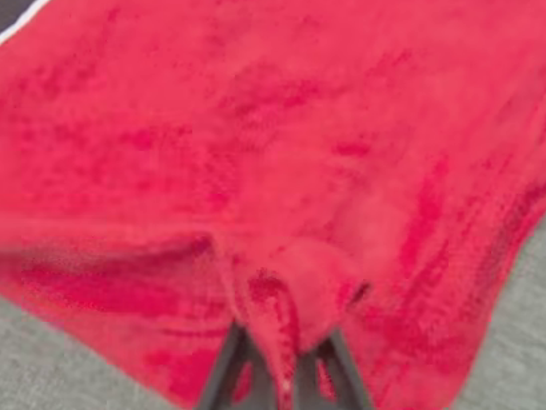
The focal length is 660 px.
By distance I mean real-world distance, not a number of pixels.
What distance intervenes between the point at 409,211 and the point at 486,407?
4.9 centimetres

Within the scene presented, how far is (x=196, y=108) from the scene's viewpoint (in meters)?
0.173

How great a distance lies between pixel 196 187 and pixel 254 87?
31 millimetres

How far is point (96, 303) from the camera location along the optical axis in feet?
0.515

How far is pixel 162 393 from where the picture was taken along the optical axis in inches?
5.91

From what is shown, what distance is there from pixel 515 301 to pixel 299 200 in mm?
57

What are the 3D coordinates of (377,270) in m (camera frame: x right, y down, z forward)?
(0.024, 0.015, 0.152)

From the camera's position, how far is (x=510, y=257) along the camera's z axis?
0.509ft

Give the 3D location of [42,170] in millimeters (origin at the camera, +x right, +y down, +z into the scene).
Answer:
(-60, -9, 171)

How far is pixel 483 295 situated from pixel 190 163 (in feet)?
0.259

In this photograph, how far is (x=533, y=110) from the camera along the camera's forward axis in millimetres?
168

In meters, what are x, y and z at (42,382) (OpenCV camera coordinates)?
(-0.056, 0.043, 0.154)

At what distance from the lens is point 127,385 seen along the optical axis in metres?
0.152

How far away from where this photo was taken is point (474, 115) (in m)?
0.168

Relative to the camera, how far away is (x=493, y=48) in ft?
0.580

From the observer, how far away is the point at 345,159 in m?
0.165
